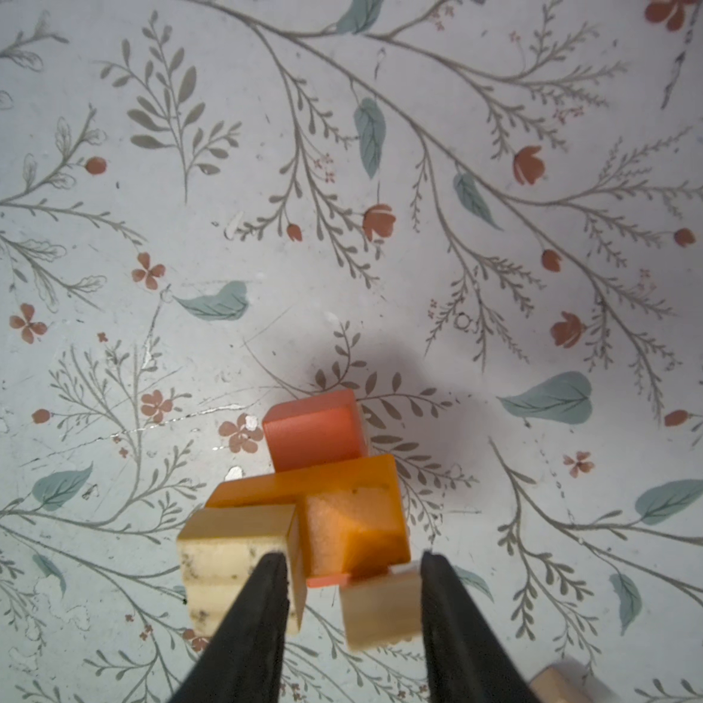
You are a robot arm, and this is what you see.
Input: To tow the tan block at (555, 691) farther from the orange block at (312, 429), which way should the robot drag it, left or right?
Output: Right.
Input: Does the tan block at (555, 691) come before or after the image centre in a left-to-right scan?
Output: After.
